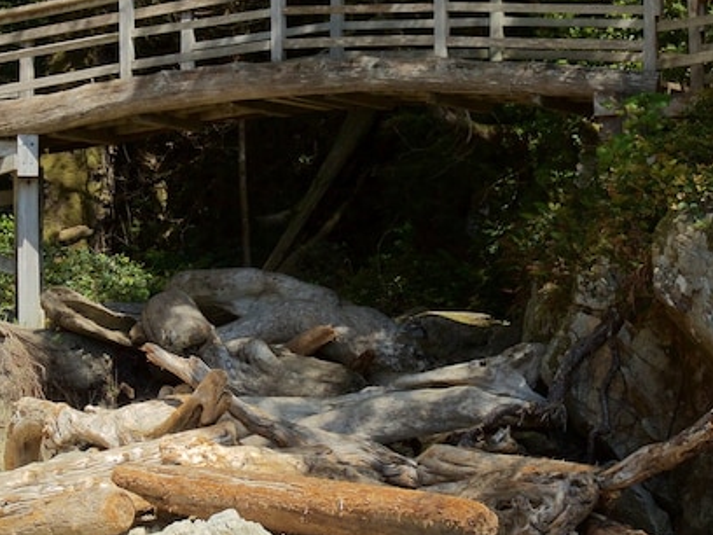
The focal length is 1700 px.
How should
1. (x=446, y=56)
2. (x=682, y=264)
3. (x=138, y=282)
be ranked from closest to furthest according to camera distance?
1. (x=682, y=264)
2. (x=446, y=56)
3. (x=138, y=282)

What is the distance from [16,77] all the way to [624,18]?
811 cm

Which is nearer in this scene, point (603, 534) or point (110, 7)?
point (603, 534)

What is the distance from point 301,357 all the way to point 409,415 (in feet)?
5.96

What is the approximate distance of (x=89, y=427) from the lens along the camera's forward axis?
12638 mm

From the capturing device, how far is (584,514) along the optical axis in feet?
37.1

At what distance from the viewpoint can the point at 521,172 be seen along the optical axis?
18.6 meters

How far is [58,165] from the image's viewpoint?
66.9 feet

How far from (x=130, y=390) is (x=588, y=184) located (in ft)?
14.7

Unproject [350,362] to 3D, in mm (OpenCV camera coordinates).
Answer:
(-57, 837, 15041)

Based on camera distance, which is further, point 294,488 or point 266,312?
point 266,312

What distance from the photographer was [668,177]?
13.3 m

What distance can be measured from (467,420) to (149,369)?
3666 millimetres

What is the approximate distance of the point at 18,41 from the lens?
1723 cm

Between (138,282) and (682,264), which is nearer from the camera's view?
(682,264)

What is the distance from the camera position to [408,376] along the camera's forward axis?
14359mm

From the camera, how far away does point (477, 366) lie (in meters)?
14.0

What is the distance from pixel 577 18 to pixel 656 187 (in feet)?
12.7

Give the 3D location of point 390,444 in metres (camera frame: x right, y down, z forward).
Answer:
(0.26, 1.38, 13.38)

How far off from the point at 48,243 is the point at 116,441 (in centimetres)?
774

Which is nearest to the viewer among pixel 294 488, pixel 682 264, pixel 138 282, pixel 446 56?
pixel 294 488

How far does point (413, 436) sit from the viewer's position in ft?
43.7

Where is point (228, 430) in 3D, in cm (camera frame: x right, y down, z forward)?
(-94, 120, 1247)
